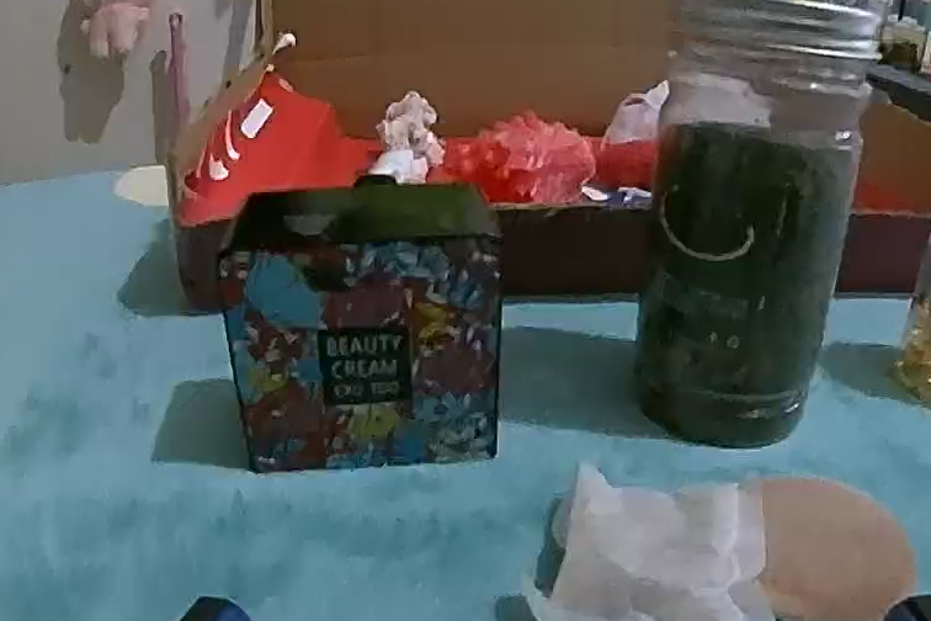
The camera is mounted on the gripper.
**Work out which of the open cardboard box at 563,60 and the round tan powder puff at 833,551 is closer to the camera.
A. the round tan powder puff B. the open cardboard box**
A.

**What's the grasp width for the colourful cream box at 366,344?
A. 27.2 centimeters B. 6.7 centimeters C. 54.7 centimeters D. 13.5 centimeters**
B.

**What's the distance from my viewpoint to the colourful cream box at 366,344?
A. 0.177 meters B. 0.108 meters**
A.

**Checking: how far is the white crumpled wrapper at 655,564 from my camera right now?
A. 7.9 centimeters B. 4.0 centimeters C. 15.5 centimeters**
C.

